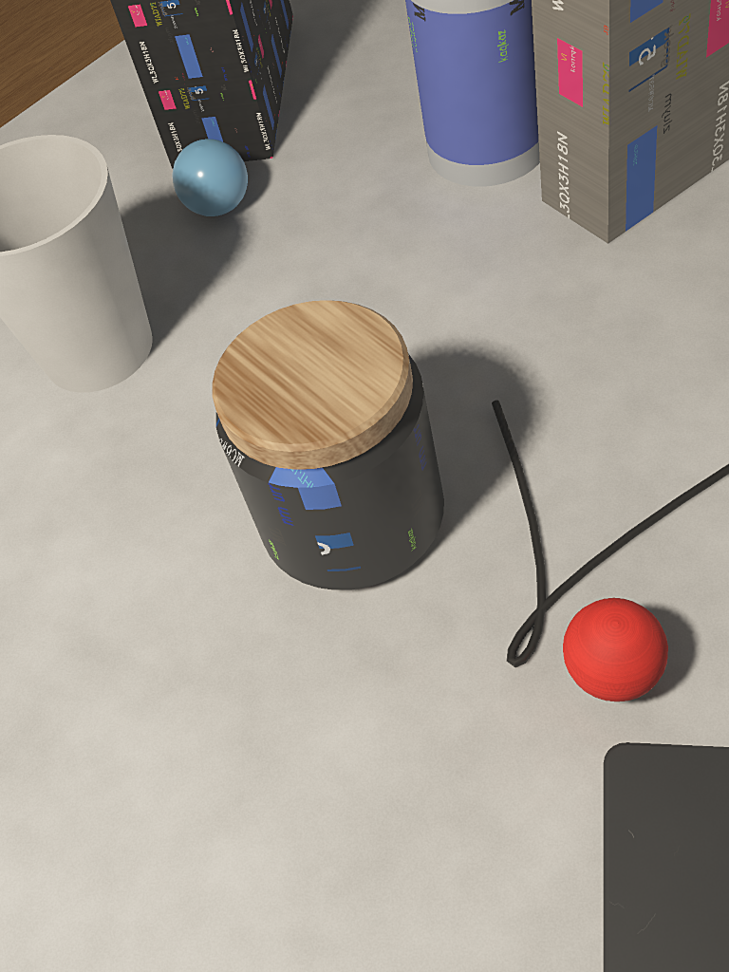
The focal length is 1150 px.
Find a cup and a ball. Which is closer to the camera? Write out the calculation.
Cup: at (70, 271), depth ≈ 52.9 cm
Ball: at (210, 177), depth ≈ 63.7 cm
Comparison: 52.9 < 63.7
Answer: cup
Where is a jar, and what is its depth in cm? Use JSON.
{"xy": [330, 442], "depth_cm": 42.3}
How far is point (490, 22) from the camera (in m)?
0.57
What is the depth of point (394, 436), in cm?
44.1
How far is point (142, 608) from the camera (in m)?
0.52
